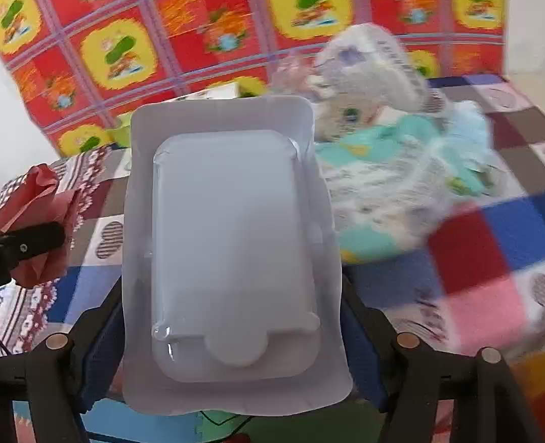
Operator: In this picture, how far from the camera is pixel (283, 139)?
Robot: 0.113 m
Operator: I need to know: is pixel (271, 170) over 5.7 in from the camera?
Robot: no
